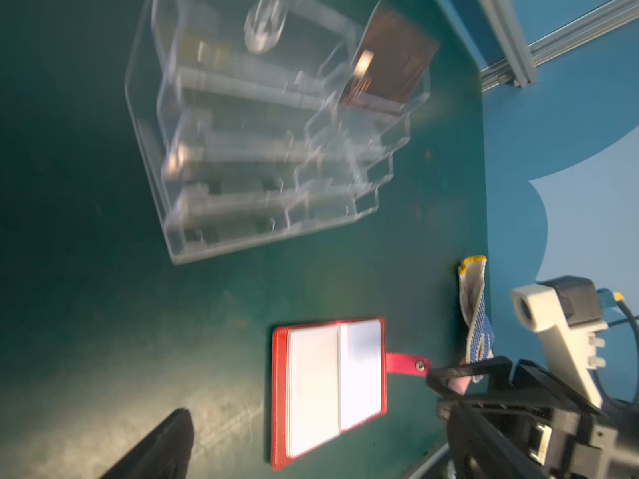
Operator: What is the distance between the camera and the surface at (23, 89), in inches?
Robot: 5 in
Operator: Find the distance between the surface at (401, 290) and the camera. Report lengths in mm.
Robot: 351 mm
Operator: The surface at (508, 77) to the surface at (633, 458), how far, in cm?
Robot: 68 cm
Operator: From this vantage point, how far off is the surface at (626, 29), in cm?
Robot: 52 cm
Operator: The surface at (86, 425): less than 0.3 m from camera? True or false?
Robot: True
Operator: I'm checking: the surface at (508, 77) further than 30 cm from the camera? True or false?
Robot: True
